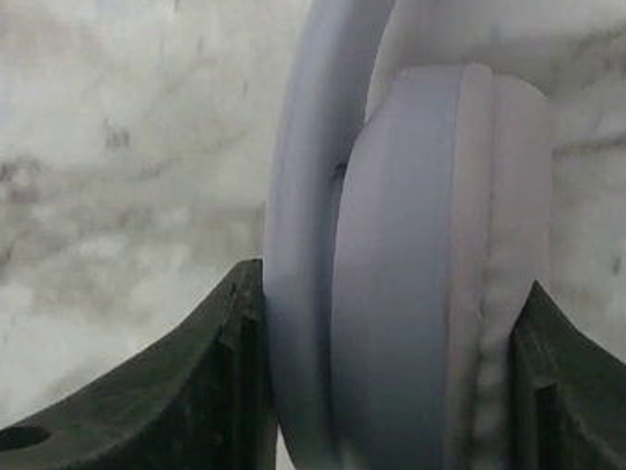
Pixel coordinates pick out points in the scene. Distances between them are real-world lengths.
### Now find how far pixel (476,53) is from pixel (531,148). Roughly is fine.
~53mm.

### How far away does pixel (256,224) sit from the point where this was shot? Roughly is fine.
~204mm.

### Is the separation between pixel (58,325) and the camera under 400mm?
Yep.

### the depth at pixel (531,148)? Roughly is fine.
~131mm.

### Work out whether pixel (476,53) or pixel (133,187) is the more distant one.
Pixel (133,187).

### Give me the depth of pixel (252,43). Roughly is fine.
~190mm.

